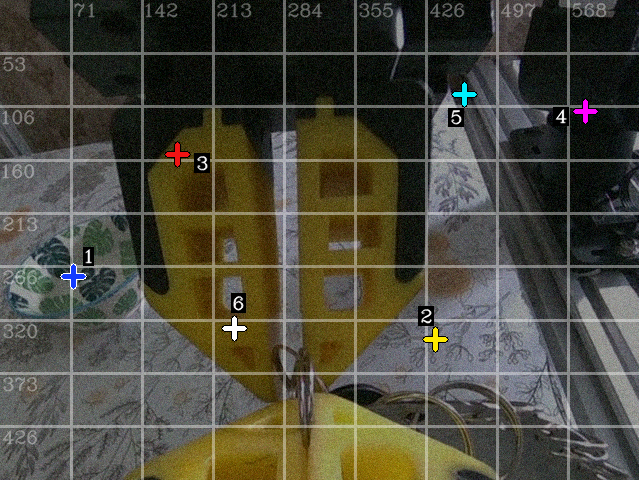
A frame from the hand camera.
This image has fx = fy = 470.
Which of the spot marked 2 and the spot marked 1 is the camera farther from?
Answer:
the spot marked 1
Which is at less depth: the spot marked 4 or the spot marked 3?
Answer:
the spot marked 3
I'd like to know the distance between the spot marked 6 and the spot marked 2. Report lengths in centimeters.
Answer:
approximately 24.2 centimeters
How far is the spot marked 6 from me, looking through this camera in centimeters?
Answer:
approximately 9.9 centimeters
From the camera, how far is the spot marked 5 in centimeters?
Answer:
approximately 58.8 centimeters
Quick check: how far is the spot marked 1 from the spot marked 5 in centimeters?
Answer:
approximately 48.6 centimeters
